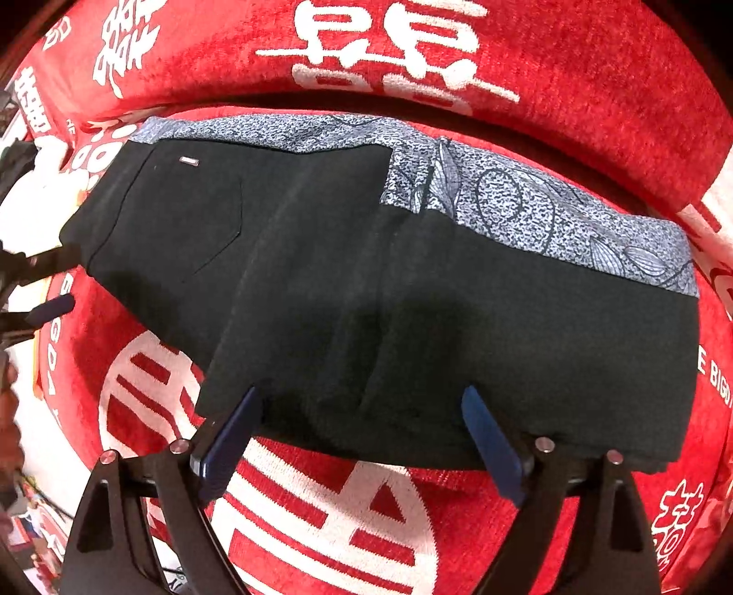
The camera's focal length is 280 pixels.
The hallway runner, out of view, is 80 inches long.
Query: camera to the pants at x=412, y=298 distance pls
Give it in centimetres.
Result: 12.8 cm
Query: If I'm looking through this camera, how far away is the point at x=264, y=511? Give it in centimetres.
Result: 15.2 cm
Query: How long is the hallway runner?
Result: 80 inches
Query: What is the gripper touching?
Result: The gripper's fingers at the bottom appear to be touching the lower edge of the dark garment.
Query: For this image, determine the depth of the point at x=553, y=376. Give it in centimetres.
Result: 11.7 cm
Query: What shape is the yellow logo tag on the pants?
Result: The small tag isn't yellow; it's whitish and rectangular.
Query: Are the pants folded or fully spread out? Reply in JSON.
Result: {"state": "folded"}
